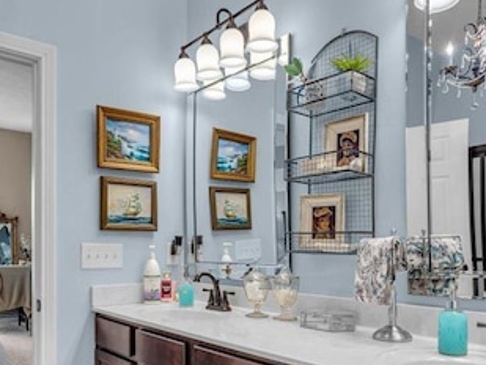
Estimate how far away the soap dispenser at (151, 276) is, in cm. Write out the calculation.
Edges: (154, 245), (150, 301)
Physical size: about 28.7 cm
Size in the image = sqrt((154 - 150)^2 + (301 - 245)^2) = 56 px
Focal length: about 480 px
Depth = focal length * physical size / size in the image = 480 * 28.7 / 56 = 246.0 cm
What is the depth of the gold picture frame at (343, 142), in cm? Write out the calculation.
Edges: (356, 115), (356, 171)
Physical size: about 21.9 cm
Size in the image = 171 - 115 = 56 px
Depth = focal length * physical size / size in the image = 480 * 21.9 / 56 = 187.7 cm
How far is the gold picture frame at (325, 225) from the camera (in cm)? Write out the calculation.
Edges: (322, 193), (322, 251)
Physical size: about 23.8 cm
Size in the image = 251 - 193 = 58 px
Depth = focal length * physical size / size in the image = 480 * 23.8 / 58 = 197.0 cm
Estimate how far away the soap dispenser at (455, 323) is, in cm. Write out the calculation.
Edges: (453, 280), (453, 357)
Physical size: about 21.3 cm
Size in the image = 357 - 280 = 77 px
Depth = focal length * physical size / size in the image = 480 * 21.3 / 77 = 132.8 cm
